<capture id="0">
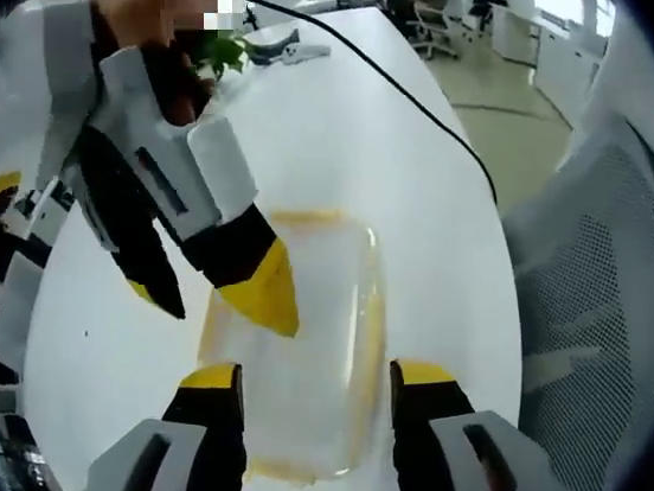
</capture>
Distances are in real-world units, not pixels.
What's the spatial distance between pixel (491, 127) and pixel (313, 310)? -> 1.797 m.
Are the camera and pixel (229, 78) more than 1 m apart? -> No.
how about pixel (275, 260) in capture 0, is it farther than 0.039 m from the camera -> Yes.
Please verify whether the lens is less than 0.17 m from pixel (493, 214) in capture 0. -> No.
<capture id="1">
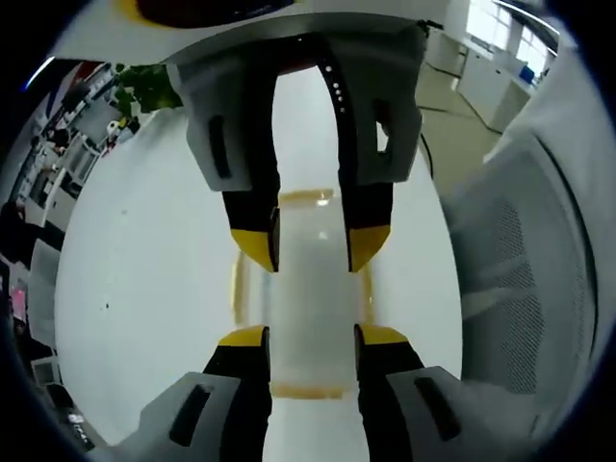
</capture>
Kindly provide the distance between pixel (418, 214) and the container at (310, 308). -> 0.185 m.
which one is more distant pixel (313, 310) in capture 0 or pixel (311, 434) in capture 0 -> Pixel (313, 310) in capture 0.
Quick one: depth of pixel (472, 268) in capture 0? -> 0.206 m.
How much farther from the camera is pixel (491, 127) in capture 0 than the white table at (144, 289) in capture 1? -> 1.077 m.
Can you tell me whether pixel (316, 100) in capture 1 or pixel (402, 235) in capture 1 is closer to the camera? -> Pixel (402, 235) in capture 1.
